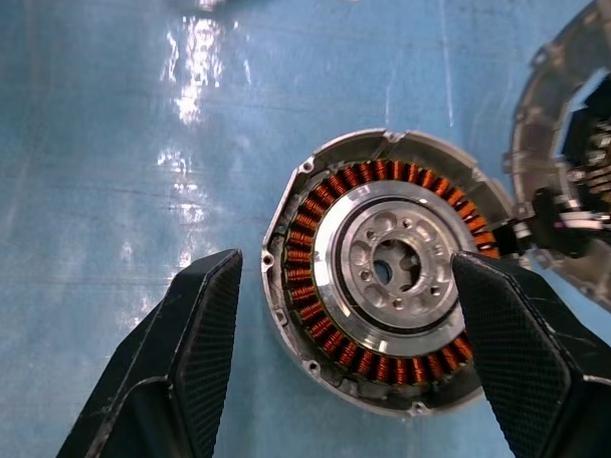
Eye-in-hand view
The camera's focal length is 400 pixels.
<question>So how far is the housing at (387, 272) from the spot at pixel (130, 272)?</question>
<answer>About 9.2 cm.</answer>
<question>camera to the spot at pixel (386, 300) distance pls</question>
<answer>About 12.9 cm.</answer>
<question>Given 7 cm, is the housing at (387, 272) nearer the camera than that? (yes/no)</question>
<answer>No.</answer>
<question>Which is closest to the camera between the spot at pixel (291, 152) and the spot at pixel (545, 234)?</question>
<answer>The spot at pixel (545, 234).</answer>
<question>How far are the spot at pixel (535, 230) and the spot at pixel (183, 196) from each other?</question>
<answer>About 12.5 cm.</answer>
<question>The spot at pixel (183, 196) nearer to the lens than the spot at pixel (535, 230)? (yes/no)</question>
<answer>No.</answer>
